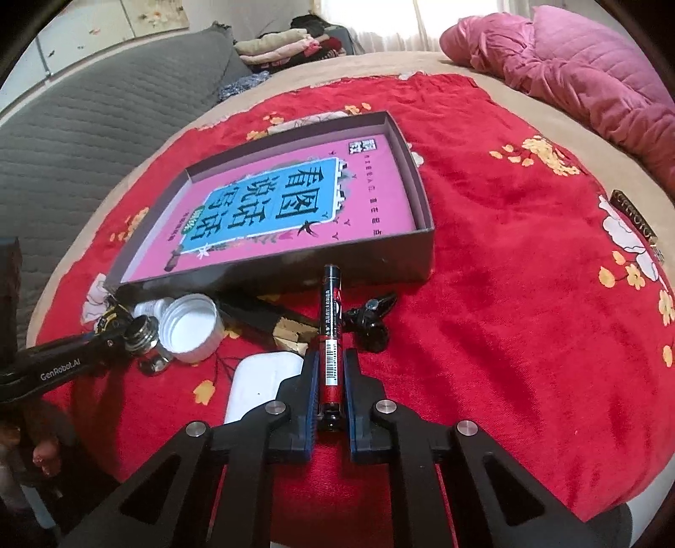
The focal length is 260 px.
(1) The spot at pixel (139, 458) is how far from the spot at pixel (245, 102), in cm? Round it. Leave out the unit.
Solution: 99
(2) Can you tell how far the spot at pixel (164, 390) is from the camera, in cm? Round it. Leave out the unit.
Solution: 15
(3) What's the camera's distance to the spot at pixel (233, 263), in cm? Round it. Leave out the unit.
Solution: 15
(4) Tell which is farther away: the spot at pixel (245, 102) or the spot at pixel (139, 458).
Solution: spot at pixel (245, 102)
